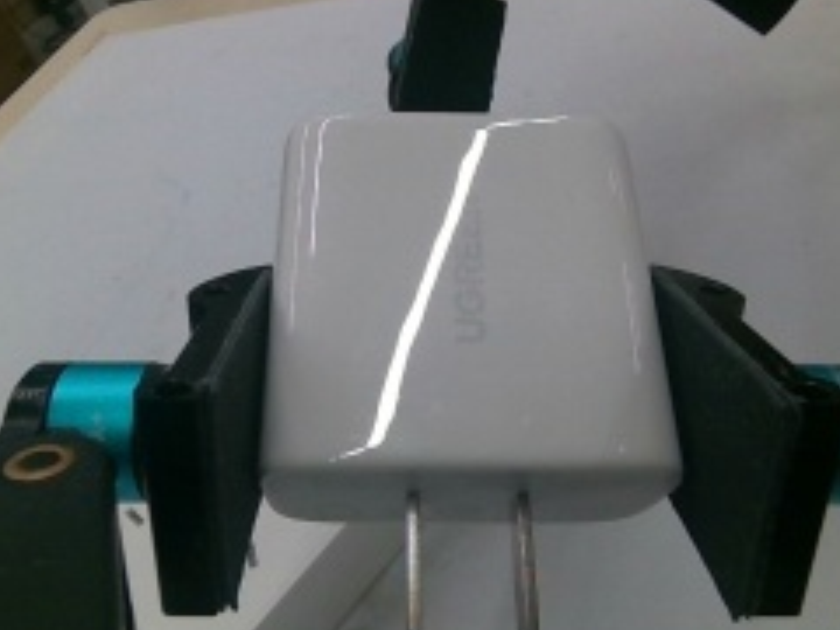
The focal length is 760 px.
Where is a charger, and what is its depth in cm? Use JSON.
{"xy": [467, 404], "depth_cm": 8.8}
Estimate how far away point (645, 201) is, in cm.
29.0
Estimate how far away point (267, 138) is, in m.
0.406
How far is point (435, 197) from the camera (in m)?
0.101
